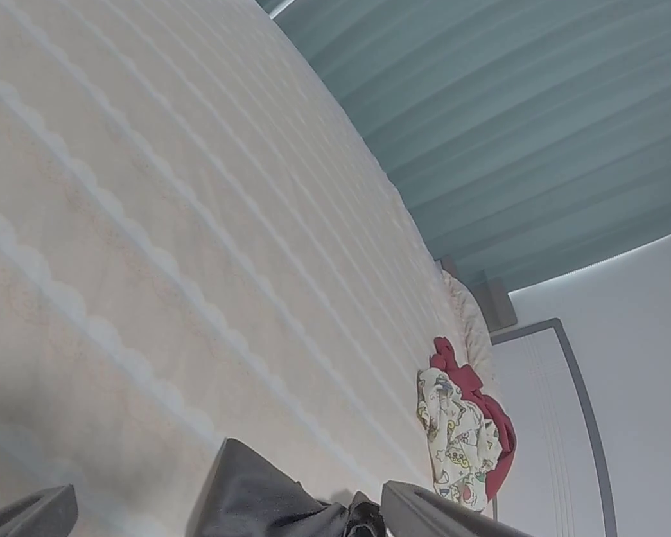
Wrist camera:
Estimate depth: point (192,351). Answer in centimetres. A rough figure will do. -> 21 cm
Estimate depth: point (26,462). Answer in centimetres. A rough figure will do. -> 9 cm
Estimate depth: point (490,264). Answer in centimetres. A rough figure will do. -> 190 cm
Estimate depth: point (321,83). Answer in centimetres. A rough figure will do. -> 109 cm
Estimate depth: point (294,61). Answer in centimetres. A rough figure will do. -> 92 cm
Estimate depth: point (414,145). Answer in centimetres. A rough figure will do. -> 154 cm
